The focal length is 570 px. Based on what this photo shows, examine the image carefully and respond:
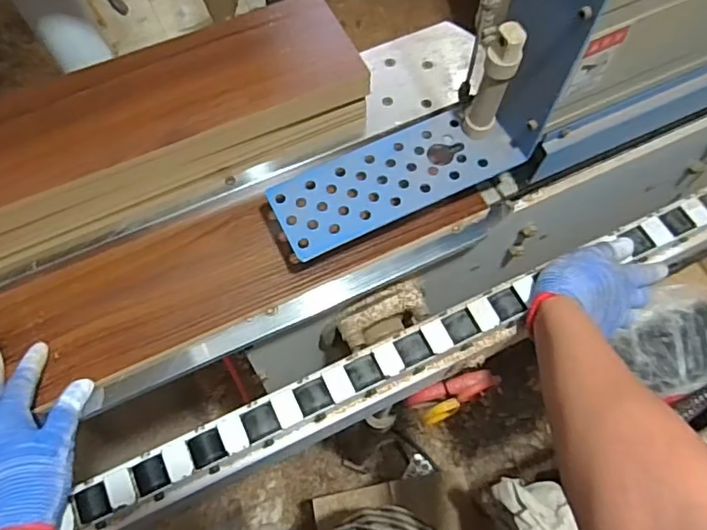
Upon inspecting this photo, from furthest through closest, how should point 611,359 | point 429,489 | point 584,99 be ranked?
point 429,489 > point 584,99 > point 611,359

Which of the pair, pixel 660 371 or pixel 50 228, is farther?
pixel 660 371

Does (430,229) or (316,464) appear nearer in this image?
(430,229)

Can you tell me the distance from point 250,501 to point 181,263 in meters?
0.969

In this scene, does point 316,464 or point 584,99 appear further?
point 316,464

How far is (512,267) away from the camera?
0.759 m

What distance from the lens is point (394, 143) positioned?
1.724ft

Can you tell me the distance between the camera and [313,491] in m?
1.313

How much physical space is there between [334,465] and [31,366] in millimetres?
978

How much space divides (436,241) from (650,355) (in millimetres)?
302

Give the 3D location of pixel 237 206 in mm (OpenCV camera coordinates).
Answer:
(-113, -57, 547)

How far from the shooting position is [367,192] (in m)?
0.507

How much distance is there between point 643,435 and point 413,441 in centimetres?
108.7

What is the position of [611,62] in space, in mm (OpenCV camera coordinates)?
(197, -155, 439)

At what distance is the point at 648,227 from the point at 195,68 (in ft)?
1.526

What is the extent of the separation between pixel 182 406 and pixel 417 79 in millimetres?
1127

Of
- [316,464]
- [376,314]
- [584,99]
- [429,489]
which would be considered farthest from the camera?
[316,464]

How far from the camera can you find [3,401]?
1.436 feet

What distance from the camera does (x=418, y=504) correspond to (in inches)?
42.20

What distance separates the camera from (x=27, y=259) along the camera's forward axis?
0.506 meters

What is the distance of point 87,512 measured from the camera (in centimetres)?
45.3

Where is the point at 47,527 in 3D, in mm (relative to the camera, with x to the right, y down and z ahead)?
(-220, 188, 398)

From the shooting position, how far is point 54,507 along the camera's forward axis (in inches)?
15.94
